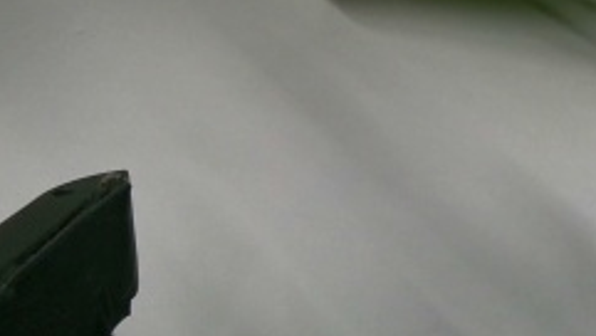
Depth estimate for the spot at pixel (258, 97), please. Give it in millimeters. roughly 176 mm
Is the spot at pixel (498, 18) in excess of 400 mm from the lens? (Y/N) N
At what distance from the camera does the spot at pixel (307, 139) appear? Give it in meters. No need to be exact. roughly 0.17 m
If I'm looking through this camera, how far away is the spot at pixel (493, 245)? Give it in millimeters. roughly 143 mm
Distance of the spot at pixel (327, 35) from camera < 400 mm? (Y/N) Y
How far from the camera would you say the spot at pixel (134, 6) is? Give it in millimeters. roughly 203 mm
